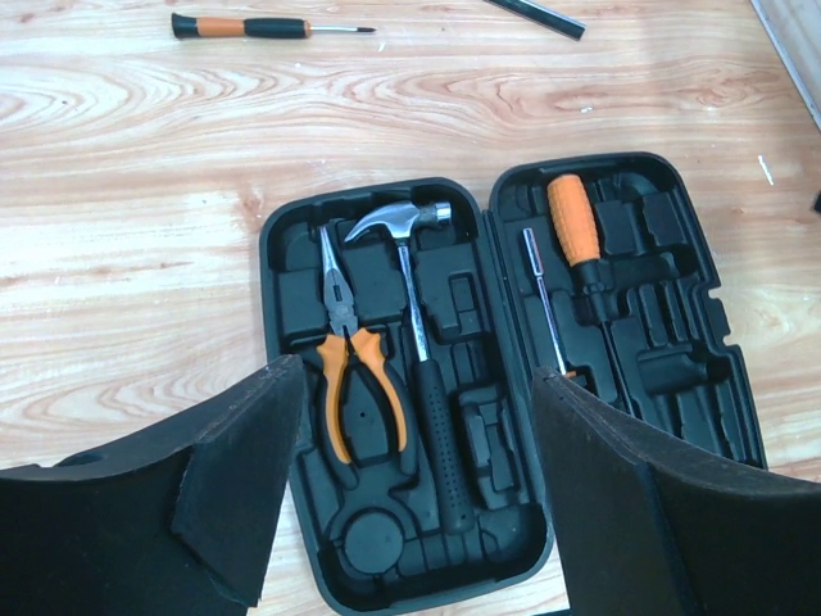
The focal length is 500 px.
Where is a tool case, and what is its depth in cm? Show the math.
Position in the image: (382, 557)
Edges: (469, 192), (546, 558)
Apparent size = √((546 - 469)² + (558 - 192)²) = 374 px
Physical size ≈ 23.0 cm
Distance = focal length × physical size / apparent size = 500 × 23.0 / 374 = 30.7 cm
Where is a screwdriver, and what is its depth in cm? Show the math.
Position in the image: (186, 26)
Edges: (172, 25), (356, 33)
Apparent size = √((356 - 172)² + (33 - 25)²) = 184 px
Physical size ≈ 12.9 cm
Distance = focal length × physical size / apparent size = 500 × 12.9 / 184 = 35.1 cm
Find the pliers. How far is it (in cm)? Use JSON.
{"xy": [338, 295], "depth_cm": 31.7}
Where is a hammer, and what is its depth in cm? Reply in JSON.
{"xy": [400, 217], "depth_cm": 32.9}
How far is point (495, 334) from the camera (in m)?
0.32
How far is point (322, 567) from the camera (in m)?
0.28
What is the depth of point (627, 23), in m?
0.41
